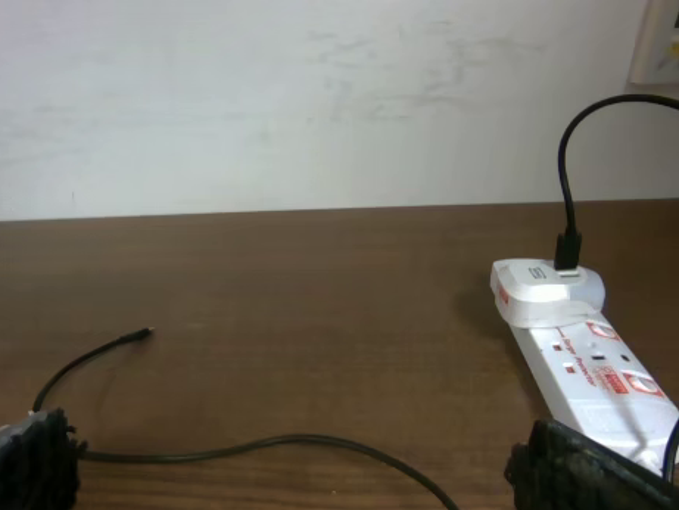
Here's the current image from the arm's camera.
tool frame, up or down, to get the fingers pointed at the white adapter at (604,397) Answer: down
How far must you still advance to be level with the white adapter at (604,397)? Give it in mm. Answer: 157mm
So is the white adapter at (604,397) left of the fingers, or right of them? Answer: right
